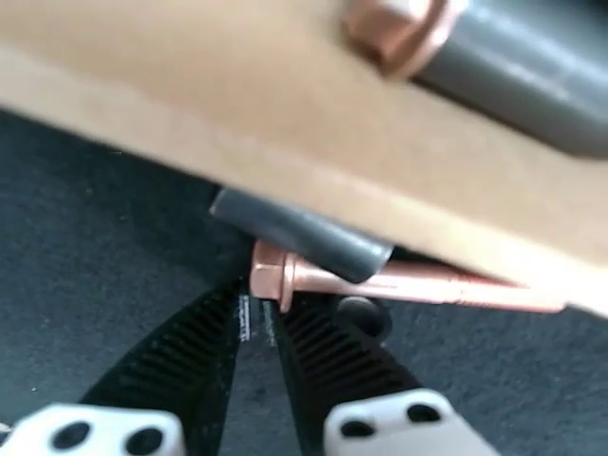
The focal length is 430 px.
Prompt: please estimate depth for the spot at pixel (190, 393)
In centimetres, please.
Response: 8.5 centimetres

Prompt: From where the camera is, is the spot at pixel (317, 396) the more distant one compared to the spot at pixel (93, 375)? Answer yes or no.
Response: no

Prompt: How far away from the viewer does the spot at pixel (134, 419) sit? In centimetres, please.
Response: 7.3 centimetres

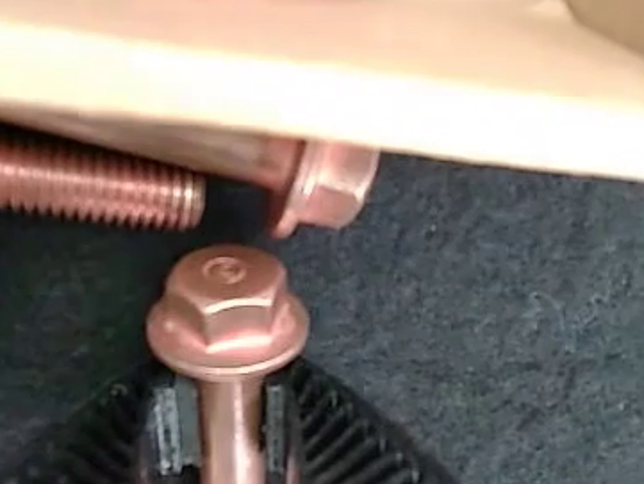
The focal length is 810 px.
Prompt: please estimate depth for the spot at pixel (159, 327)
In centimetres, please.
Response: 11.4 centimetres

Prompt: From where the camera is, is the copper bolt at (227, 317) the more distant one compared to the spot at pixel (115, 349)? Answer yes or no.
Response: no

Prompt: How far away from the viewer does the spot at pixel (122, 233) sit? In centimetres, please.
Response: 12.9 centimetres

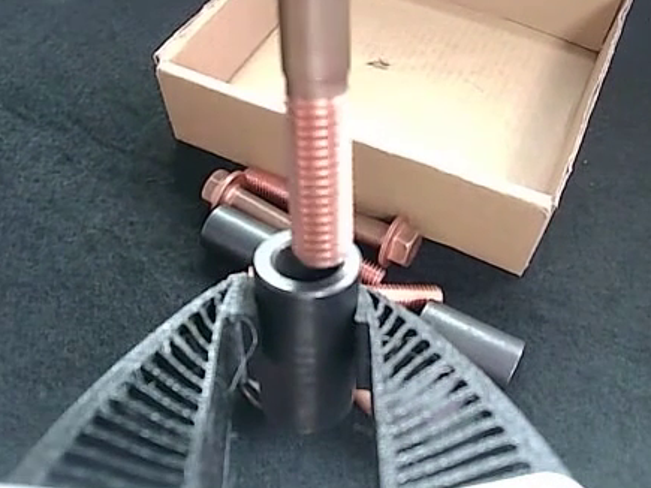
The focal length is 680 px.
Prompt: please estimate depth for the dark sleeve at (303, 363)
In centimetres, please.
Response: 12.4 centimetres

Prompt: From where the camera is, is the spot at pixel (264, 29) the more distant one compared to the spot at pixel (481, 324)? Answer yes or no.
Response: yes

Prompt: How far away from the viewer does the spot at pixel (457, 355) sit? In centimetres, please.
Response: 10.8 centimetres

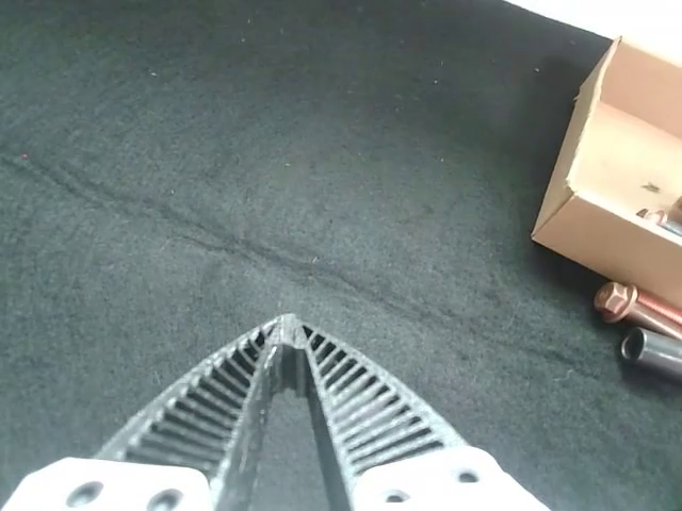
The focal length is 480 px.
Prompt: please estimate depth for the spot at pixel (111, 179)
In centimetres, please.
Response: 20.3 centimetres

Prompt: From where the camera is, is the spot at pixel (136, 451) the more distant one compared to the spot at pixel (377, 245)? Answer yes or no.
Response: no

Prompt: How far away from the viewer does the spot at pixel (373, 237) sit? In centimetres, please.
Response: 20.9 centimetres

